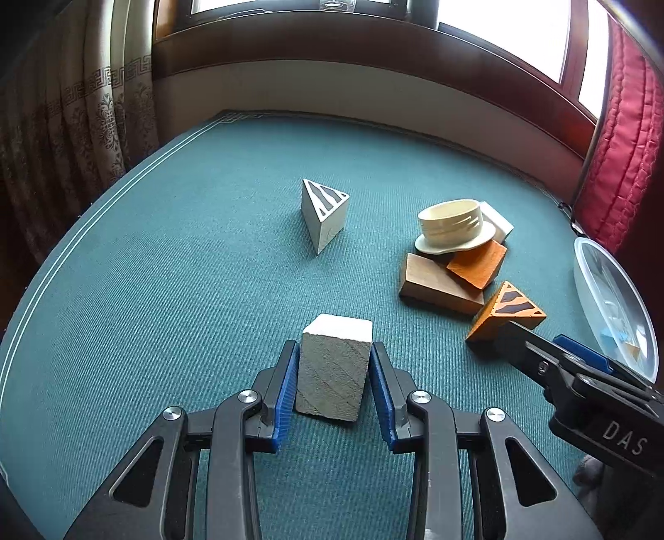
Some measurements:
- the spot at pixel (262, 320) camera distance: 6 inches
- depth reading for the spot at pixel (248, 294): 6 inches
- the spot at pixel (216, 349) depth (from camera): 5 inches
- the spot at pixel (262, 320) distance from the spot at pixel (123, 348): 4 inches
- real distance the spot at pixel (358, 229) to the spot at pixel (248, 294): 4 inches
